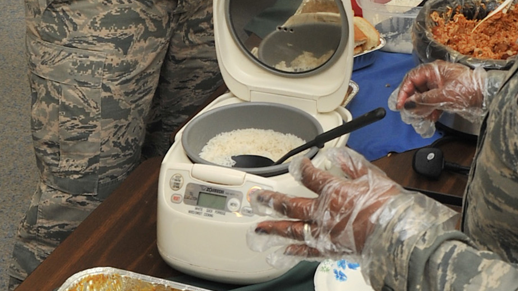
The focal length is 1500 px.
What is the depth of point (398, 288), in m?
1.464
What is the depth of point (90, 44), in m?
2.348
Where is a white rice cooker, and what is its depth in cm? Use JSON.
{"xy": [266, 92], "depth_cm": 205.5}
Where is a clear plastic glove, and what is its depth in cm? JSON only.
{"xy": [324, 210], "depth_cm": 154.3}
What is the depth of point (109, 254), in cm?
189.6
